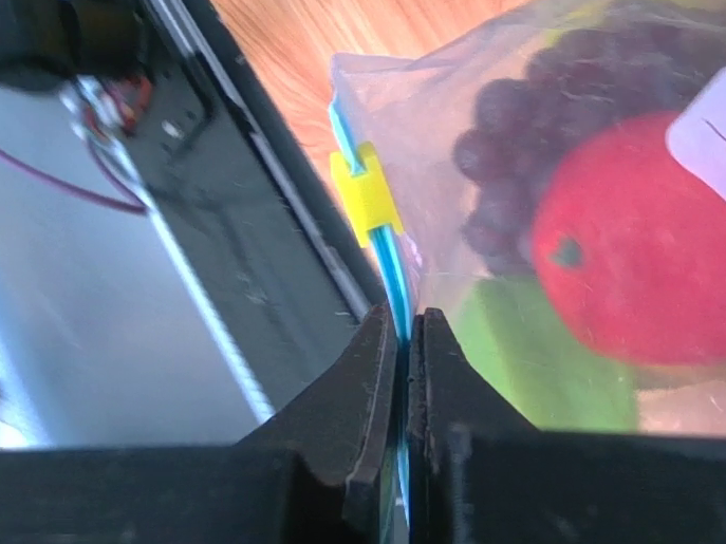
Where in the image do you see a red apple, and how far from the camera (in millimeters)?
(665, 240), 188 millimeters

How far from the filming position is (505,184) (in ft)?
0.699

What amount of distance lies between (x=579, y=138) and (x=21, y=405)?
750 millimetres

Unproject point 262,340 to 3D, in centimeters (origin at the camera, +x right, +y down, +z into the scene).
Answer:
(-7.6, 5.2, 52.8)

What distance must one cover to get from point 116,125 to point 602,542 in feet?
1.993

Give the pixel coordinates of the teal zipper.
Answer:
(387, 256)

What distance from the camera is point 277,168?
1.635 ft

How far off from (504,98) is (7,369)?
74.1 cm

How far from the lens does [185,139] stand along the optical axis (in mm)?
531

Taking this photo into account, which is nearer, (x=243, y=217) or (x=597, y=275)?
(x=597, y=275)

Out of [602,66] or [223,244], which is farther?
[223,244]

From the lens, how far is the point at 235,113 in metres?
0.508

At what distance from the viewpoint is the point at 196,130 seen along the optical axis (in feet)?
1.718

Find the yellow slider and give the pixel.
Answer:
[365, 190]

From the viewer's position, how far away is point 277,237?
1.643ft

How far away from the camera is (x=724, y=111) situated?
0.179 m

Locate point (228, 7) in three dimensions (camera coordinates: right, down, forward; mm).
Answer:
(-96, -191, 488)

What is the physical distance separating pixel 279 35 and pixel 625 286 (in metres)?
0.344

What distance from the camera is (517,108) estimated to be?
0.704 ft

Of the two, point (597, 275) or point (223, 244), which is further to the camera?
point (223, 244)
